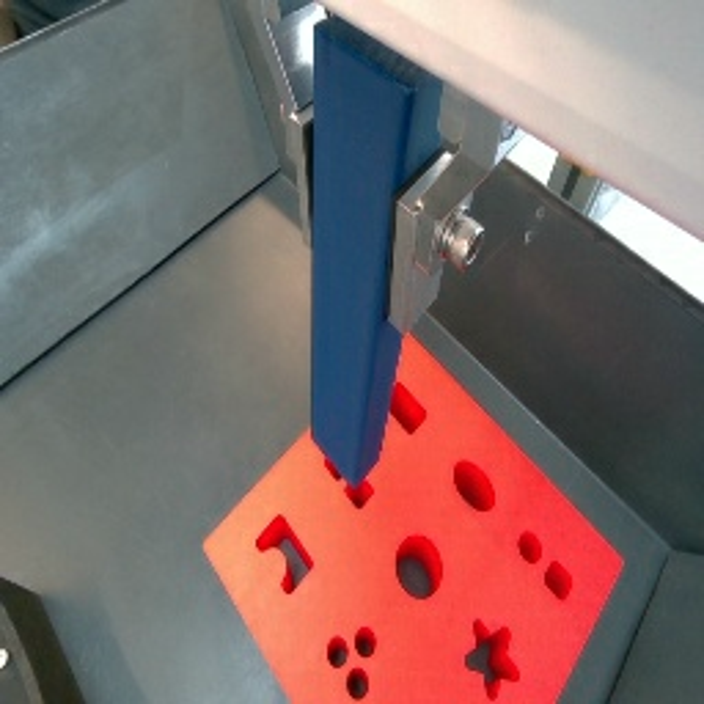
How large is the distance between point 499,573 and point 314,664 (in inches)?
5.63

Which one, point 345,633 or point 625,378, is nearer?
point 345,633

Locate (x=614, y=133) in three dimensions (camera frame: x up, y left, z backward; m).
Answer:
(0.024, -0.040, -0.062)

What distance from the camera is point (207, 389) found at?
1.437ft

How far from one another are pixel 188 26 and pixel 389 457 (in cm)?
45.5

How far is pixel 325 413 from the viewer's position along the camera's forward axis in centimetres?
19.6

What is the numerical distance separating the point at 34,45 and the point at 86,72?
4.7 cm

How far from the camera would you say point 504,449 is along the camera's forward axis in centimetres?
36.0

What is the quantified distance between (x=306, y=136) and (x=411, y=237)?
40 mm

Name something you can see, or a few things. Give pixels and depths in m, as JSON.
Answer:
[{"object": "red foam block", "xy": [441, 592], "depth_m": 0.312}]

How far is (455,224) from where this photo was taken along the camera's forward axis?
0.115 meters

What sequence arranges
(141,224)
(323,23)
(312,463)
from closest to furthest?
1. (323,23)
2. (312,463)
3. (141,224)

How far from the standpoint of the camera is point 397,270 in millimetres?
129

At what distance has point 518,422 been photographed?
42.5 cm

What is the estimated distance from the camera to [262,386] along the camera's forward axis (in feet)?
1.442

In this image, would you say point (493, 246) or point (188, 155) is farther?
point (188, 155)

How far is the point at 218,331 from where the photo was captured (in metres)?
0.468

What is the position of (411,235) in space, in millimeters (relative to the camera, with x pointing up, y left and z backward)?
(24, -18, -117)
